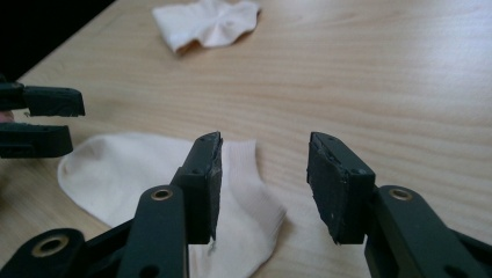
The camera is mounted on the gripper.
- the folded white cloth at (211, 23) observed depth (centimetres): 27.6
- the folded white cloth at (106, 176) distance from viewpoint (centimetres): 18.8
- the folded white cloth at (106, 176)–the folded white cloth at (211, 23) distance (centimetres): 19.0
